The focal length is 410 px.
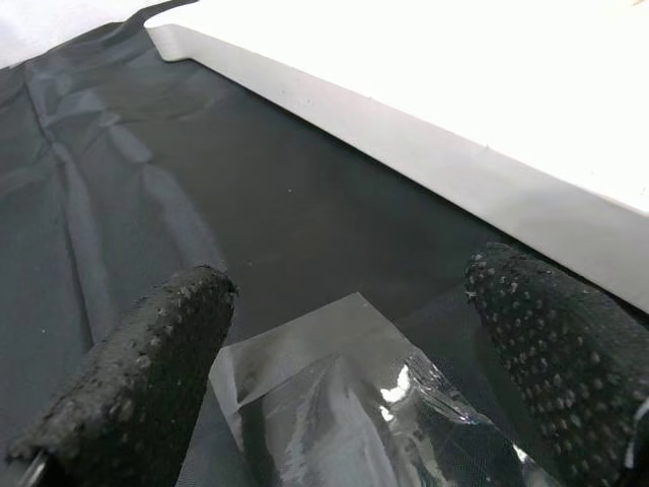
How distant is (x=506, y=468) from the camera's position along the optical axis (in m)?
0.101

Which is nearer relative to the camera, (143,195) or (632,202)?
(632,202)

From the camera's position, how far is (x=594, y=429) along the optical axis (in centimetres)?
6.3

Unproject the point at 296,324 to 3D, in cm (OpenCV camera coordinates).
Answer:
(-1.1, 2.8, 14.3)

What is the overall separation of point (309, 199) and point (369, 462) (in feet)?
0.383

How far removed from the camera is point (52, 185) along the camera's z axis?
0.254 meters

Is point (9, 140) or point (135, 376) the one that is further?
point (9, 140)

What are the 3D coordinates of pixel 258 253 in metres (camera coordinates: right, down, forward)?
(-0.029, 0.004, 0.174)

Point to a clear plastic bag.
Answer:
(335, 416)

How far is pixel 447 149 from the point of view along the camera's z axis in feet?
0.493

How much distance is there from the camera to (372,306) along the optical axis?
0.143 m

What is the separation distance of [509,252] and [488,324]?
17 millimetres

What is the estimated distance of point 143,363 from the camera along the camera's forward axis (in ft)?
0.205

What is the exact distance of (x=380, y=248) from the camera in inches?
6.39

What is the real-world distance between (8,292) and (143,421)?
0.176m

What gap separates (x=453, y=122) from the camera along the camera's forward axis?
0.482ft

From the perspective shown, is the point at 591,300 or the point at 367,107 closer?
the point at 591,300

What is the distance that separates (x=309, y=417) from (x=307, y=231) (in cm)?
8.0
